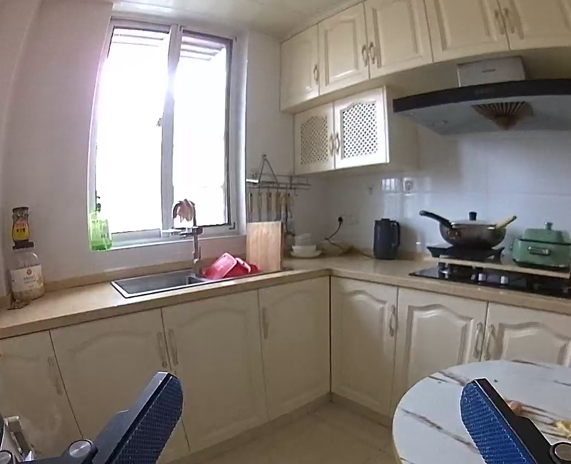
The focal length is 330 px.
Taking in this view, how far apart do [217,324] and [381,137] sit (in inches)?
49.77

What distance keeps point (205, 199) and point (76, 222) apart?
82.6 cm

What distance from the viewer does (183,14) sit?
6.215 feet

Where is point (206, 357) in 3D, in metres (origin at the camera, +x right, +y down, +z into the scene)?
(-0.330, 0.499, 1.314)

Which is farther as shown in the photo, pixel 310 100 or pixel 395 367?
pixel 310 100

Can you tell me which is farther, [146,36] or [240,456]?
[146,36]

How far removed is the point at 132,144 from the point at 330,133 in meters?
1.186

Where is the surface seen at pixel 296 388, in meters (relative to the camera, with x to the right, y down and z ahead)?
(0.047, 0.786, 1.622)

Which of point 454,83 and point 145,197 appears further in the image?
point 145,197

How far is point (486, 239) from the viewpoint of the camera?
51.28 inches

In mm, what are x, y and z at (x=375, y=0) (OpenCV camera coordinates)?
(463, -1374, 1618)

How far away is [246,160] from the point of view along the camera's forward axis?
2.121m

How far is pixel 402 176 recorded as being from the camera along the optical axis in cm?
201.6

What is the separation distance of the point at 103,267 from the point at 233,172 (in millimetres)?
1000

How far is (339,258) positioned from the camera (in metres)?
1.993

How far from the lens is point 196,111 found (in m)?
2.080

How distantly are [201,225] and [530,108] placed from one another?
5.876 ft

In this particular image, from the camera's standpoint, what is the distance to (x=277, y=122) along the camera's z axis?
2.268 meters

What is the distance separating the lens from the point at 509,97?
1054 mm

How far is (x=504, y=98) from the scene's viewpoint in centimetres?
107.5

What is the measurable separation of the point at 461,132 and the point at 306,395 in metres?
1.665
